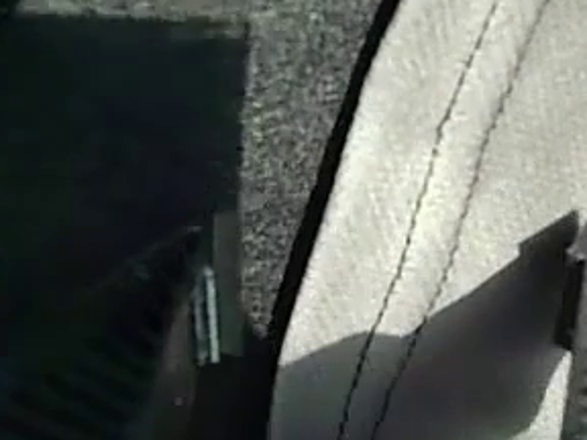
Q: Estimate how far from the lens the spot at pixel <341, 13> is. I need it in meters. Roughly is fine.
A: Close to 0.13m.
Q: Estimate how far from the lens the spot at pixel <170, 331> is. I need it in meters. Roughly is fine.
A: Close to 0.11m.
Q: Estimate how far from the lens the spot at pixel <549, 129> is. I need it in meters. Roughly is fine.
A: Close to 0.13m.
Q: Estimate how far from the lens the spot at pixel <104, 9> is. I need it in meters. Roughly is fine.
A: Close to 0.13m.
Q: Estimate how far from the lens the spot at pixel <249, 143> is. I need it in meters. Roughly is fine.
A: Close to 0.13m.
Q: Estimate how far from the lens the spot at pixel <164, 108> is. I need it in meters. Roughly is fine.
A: Close to 0.13m.
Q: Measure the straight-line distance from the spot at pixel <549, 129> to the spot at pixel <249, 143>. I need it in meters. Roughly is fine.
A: I get 0.04m.
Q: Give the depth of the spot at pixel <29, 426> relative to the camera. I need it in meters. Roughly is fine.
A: 0.09m, roughly.
